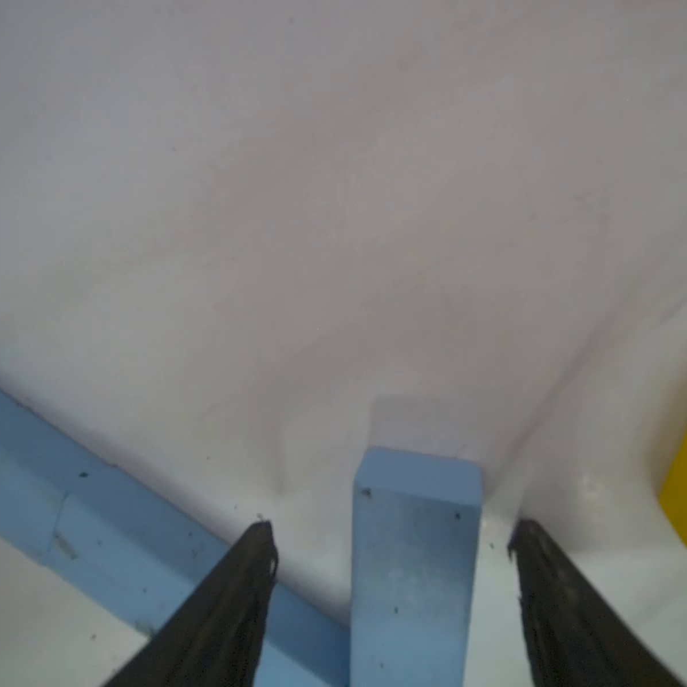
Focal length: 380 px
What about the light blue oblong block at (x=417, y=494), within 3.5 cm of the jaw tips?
yes
